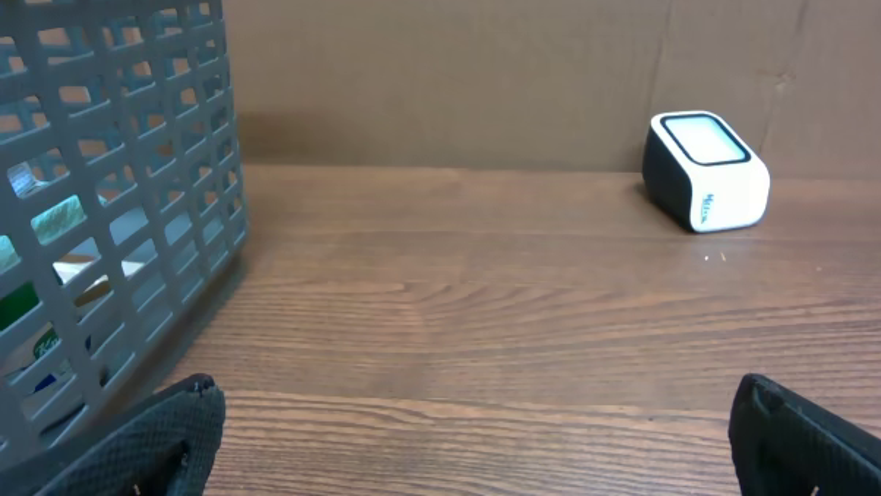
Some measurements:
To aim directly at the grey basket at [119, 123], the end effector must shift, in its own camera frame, up.
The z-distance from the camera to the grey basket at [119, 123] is 0.236 m.
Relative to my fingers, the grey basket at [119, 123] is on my left.
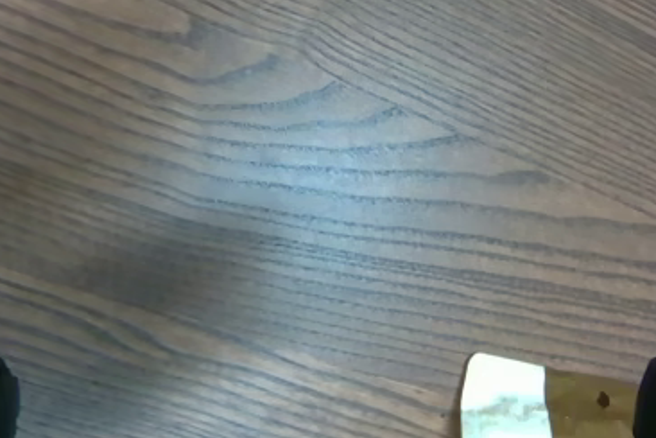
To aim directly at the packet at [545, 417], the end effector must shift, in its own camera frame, down.
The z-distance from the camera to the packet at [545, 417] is 0.281 m.
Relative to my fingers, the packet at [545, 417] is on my right.
